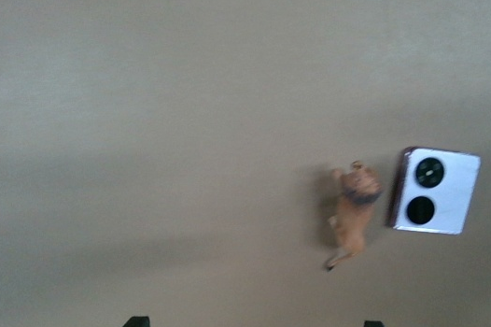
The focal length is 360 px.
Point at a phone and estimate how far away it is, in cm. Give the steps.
Pixel: (436, 181)
Edge pixels: (424, 230), (443, 149)
Span in pixels = √((443 - 424)² + (230 - 149)²) = 83 px
Real span ≈ 8.2 cm
Distance from the camera = focal length · real span / span in pixels = 360 · 8.2 / 83 = 35.6 cm
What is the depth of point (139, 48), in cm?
32.5
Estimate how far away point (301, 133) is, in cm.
35.4
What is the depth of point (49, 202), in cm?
36.1
